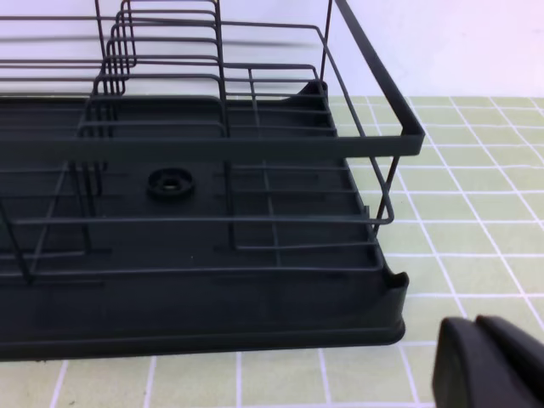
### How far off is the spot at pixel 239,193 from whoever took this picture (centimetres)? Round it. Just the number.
45

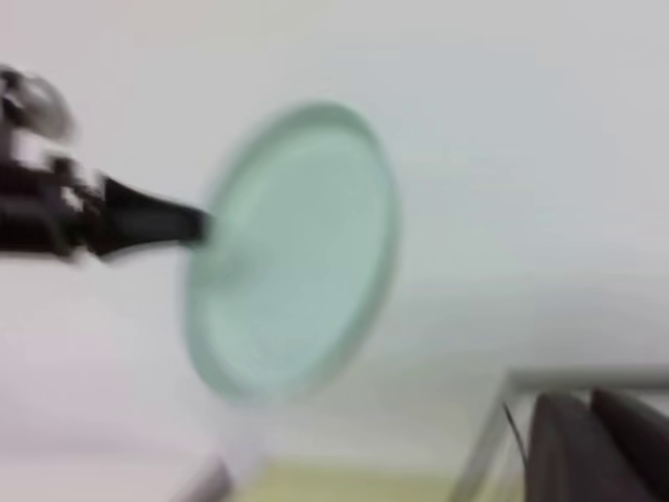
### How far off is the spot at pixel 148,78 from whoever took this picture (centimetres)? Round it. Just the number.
53

